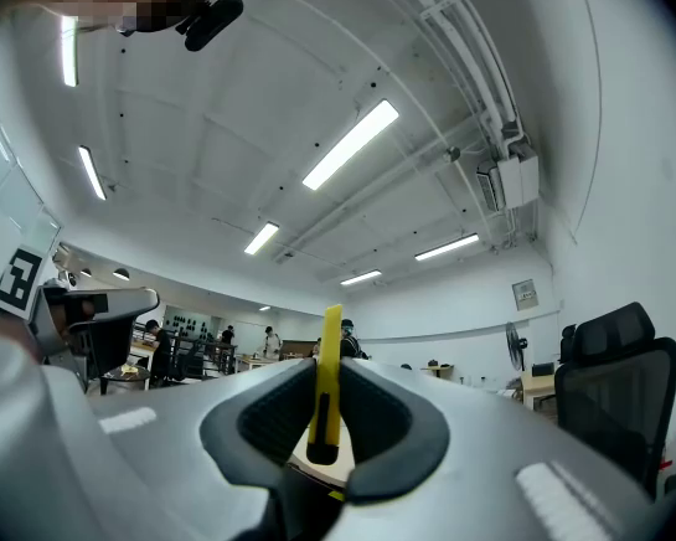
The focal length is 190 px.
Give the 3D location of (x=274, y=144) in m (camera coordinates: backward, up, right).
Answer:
(-2.280, 1.809, -0.893)

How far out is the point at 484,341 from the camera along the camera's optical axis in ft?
11.52

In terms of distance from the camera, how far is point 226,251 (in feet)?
13.77

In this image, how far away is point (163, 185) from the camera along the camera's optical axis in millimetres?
2717

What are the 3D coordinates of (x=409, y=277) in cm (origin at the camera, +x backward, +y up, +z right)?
(-525.1, -20.3, 208.2)

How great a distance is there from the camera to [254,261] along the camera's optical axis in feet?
15.39

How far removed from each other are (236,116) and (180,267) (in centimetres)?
330.4

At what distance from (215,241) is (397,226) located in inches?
167.95

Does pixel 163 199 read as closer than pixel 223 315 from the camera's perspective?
Yes

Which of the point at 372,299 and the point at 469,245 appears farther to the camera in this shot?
the point at 372,299

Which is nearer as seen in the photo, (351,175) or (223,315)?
(351,175)

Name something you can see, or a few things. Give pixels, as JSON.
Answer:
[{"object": "utility knife", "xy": [329, 381]}]

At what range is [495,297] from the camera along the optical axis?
3510mm

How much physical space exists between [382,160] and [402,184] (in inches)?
17.83

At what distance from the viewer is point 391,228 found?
3793 mm

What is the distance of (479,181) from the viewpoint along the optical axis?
1964mm

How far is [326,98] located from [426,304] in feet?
15.97

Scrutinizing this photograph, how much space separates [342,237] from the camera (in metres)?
4.17
